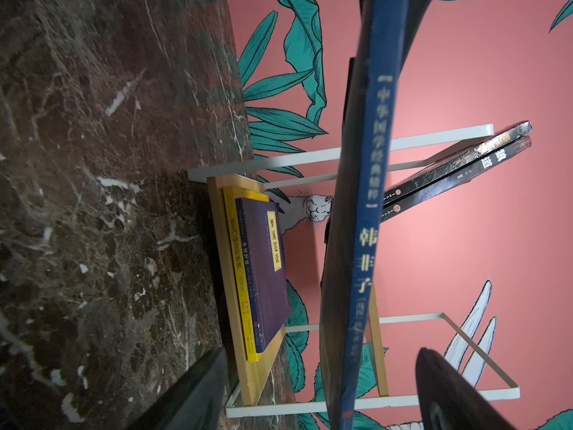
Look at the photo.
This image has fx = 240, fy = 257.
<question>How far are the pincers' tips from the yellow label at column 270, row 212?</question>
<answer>About 0.322 metres from the yellow label at column 270, row 212.</answer>
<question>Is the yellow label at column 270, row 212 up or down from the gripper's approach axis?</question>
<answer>The gripper should go down.</answer>
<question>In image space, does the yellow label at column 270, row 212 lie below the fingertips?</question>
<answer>No.</answer>
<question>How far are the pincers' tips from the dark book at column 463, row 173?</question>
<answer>About 0.276 metres from the dark book at column 463, row 173.</answer>
